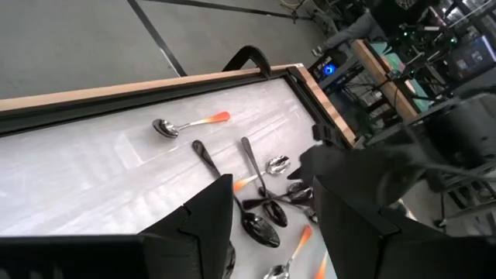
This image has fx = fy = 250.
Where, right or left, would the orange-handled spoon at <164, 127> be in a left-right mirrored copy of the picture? Right
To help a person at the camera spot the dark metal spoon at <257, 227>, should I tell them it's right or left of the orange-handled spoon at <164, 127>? Right
